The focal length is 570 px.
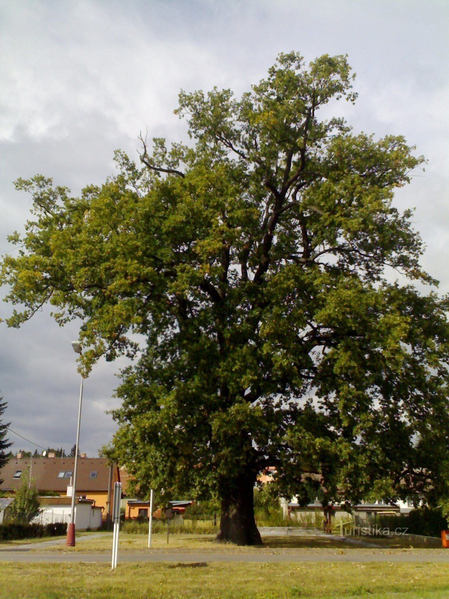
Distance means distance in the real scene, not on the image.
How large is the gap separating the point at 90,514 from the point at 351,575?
42.5 metres

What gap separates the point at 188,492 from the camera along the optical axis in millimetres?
20906

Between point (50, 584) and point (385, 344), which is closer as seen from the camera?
point (50, 584)

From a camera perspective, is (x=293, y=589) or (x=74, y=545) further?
(x=74, y=545)

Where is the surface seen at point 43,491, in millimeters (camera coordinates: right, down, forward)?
(-19370, 20615, 60781)

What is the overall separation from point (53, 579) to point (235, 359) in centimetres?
1067

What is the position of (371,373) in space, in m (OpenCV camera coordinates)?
(5.51, 2.79, 21.27)

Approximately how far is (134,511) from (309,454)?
44747 millimetres

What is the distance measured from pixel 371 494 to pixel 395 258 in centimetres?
900

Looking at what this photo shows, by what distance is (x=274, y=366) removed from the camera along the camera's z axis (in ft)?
66.3

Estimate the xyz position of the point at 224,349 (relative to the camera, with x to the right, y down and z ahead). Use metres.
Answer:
(0.01, 1.90, 21.56)

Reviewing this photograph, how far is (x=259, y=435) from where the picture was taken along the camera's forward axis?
66.0 ft

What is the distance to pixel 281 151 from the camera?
78.3 feet

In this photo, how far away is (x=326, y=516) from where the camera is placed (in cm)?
4188

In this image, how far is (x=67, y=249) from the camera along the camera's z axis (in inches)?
813

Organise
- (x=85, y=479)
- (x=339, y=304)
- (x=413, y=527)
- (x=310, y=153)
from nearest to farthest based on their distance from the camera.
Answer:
(x=339, y=304) → (x=310, y=153) → (x=413, y=527) → (x=85, y=479)

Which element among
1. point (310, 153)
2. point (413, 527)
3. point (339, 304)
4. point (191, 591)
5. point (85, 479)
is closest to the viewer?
point (191, 591)

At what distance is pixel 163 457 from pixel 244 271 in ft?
28.6

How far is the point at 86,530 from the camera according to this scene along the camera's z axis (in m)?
47.7

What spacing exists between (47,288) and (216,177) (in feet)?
25.5

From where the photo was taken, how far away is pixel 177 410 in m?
19.6

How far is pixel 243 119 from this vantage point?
2478 centimetres

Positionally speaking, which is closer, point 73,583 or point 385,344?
point 73,583
